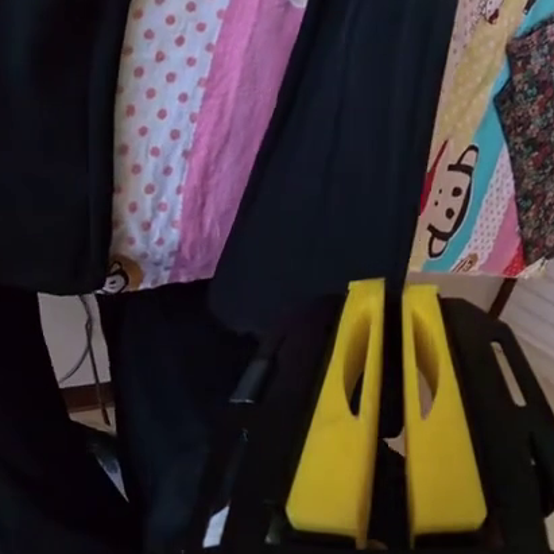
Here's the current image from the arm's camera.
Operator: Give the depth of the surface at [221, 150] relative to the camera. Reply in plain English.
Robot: Maybe 32.3 centimeters.
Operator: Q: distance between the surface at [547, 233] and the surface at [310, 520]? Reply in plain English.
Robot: Roughly 85.9 centimeters in a straight line.
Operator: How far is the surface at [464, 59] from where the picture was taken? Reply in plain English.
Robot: About 41.7 centimeters.
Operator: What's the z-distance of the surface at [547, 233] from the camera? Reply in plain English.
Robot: 68.1 centimeters.
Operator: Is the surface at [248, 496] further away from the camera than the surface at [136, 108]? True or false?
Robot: False
